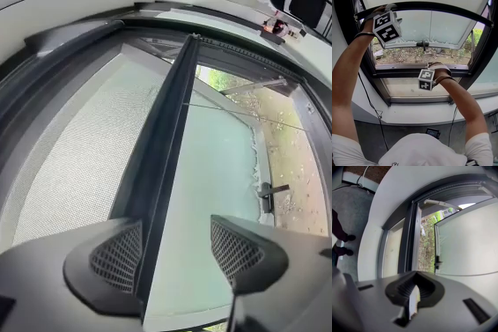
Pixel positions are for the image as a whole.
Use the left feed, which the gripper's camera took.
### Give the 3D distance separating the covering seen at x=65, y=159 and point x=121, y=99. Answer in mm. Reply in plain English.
As the crow flies, the covering seen at x=65, y=159 to point x=121, y=99 is 228 mm.

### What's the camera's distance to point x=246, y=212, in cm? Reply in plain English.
The z-distance from the camera to point x=246, y=212 is 41.1 cm.

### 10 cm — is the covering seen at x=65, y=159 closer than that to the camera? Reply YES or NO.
NO.

